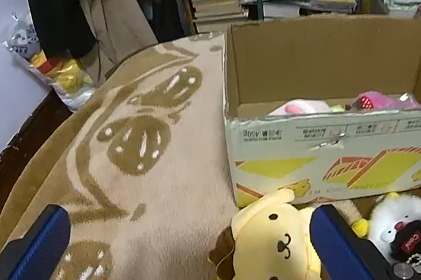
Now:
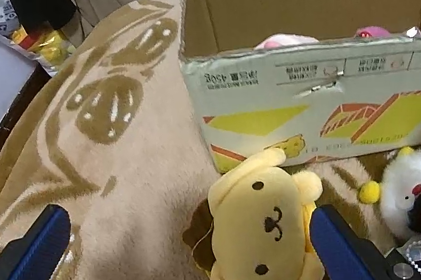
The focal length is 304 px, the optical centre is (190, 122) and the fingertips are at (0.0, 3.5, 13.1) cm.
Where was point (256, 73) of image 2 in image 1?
[281, 132]
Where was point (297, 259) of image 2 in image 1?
[301, 275]
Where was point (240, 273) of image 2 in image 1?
out of view
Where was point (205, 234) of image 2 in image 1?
[228, 254]
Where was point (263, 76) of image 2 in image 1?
[285, 134]
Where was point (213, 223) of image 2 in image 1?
[235, 245]
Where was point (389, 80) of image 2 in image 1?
[380, 139]
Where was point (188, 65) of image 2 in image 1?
[232, 122]
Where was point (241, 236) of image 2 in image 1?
[258, 255]
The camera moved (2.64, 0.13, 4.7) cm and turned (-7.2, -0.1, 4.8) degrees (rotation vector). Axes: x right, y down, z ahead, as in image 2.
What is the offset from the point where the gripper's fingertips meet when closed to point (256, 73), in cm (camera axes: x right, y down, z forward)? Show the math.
In image 1: (281, 132)
Lens distortion: small
Corrected for the turn = (281, 132) rotated by (7.2, 0.1, -4.8) degrees = (281, 86)
Parallax in x = 281 - 256 = 25 px
Pixels from centre = 281 - 190 = 91 px
Depth = (focal length * move right - pixels from centre * move ahead) / parallax = (304 * 2.64 - 91 * 4.7) / 25 = (802.56 - 427.7) / 25 = 374.86 / 25 = 15.0 cm
Right of the camera = (x - centre x) * depth / focal length = (256 - 190) * 15.0 / 304 = 3.3 cm
Down from the camera = (y - centre y) * depth / focal length = (73 - 122) * 15.0 / 304 = -2.4 cm
From the fingertips = (right, down, depth) - fingertips = (3.3, -2.4, 15.0) - (0.0, 3.5, 13.1) = (3.3, -5.9, 1.9) cm
Between the fingers? no
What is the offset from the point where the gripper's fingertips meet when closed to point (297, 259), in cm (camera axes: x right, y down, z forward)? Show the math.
In image 1: (301, 275)
Lens distortion: too large to triangulate
Estimated depth ~ 14.1 cm
Right of the camera ~ 5.6 cm
Down from the camera ~ 7.2 cm
From the fingertips = (right, down, depth) - fingertips = (5.6, 7.2, 14.1) - (0.0, 3.5, 13.1) = (5.6, 3.7, 1.0) cm
Between the fingers? no
